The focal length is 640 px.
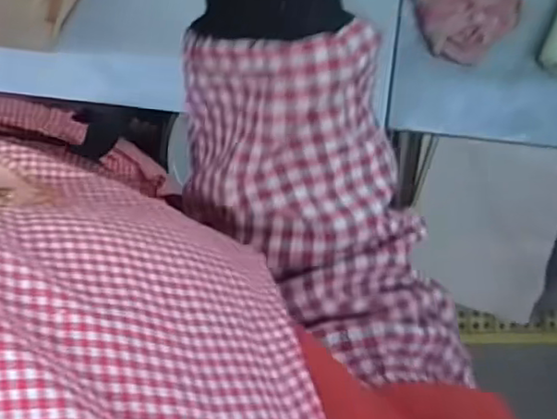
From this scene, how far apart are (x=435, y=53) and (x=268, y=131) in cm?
42.7

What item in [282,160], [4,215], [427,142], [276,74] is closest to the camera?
[4,215]

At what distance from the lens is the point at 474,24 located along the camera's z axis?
627 mm

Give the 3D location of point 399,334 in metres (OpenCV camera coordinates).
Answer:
(0.051, 0.052, 0.281)

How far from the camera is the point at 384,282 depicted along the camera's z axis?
310 millimetres

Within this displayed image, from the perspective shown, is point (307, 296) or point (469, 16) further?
point (469, 16)

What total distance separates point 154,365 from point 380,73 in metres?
0.53

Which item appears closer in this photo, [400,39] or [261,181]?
[261,181]

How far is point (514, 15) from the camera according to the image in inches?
25.39

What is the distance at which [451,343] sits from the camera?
0.996 ft

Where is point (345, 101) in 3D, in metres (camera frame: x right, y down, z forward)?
(0.029, -0.047, 0.278)

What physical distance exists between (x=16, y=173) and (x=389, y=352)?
0.18 m

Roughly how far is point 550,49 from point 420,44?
137 millimetres

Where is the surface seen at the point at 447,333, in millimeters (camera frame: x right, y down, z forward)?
(75, 55, 301)

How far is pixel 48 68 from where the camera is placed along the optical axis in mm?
567

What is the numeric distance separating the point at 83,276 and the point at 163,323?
2.8cm

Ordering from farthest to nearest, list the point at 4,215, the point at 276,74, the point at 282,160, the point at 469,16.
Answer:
the point at 469,16 → the point at 282,160 → the point at 276,74 → the point at 4,215

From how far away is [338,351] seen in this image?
27.9 centimetres

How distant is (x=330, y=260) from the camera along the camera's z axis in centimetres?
29.3

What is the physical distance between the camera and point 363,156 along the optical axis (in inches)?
11.21

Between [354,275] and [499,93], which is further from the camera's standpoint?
[499,93]

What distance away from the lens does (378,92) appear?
2.146ft

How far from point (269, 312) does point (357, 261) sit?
8.2 centimetres
